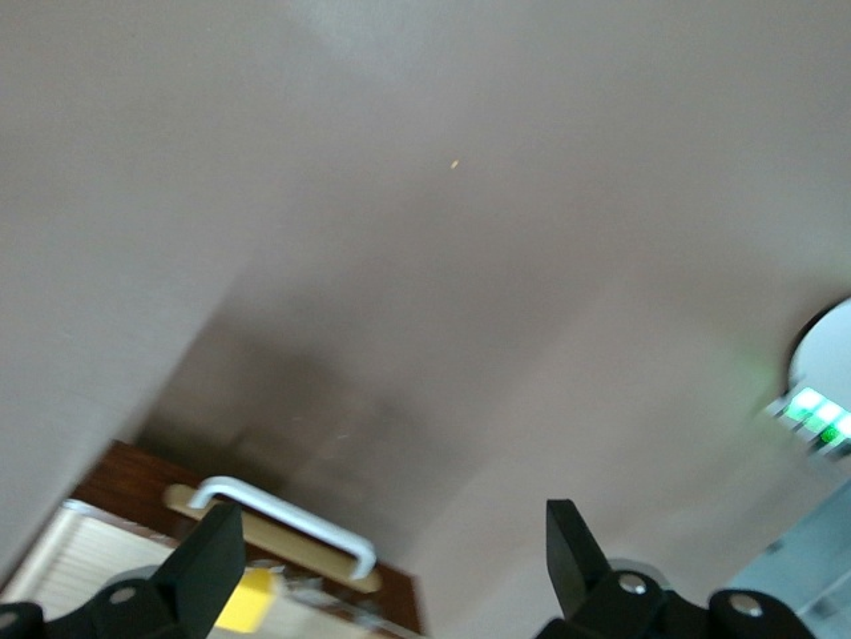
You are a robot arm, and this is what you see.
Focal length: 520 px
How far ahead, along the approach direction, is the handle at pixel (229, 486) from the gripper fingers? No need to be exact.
10 in
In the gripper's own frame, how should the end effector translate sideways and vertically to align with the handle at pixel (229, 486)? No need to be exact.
6 in to the left, 4 in down
